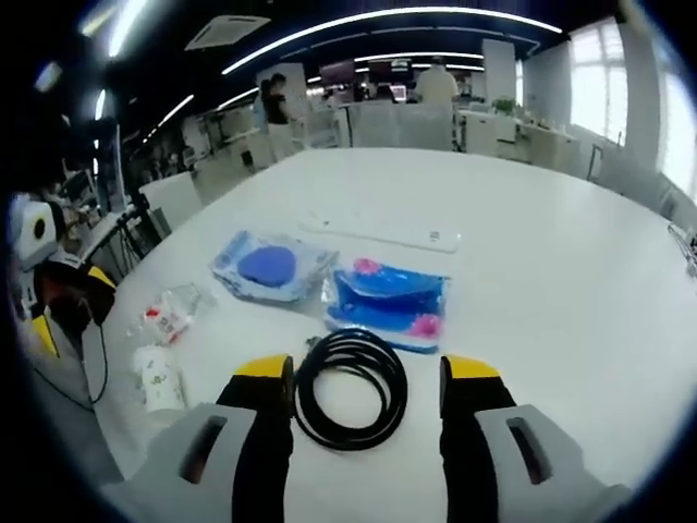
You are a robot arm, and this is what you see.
est. distance the blue packet @ 391,300 to the white power strip @ 381,229 ... 175 mm
the blue disc @ 269,265 depth estimate ... 331 mm
the blue packet @ 391,300 depth ... 247 mm
